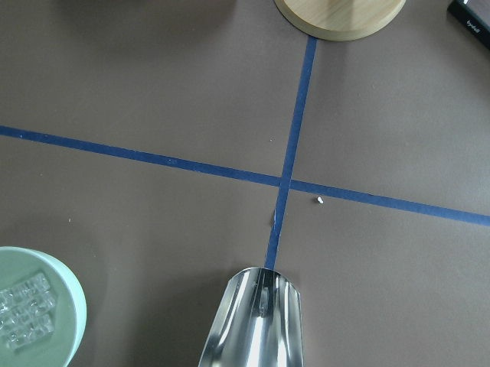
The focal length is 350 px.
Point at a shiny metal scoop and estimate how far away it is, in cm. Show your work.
Position in the image: (256, 329)
Edge pixels: (215, 317), (300, 317)
Apparent size = 300 - 215 = 85 px
Physical size ≈ 8.3 cm
Depth = focal length · physical size / apparent size = 350 · 8.3 / 85 = 34.2 cm
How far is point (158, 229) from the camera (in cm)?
37.0
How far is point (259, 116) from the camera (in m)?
0.374
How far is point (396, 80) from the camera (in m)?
0.371
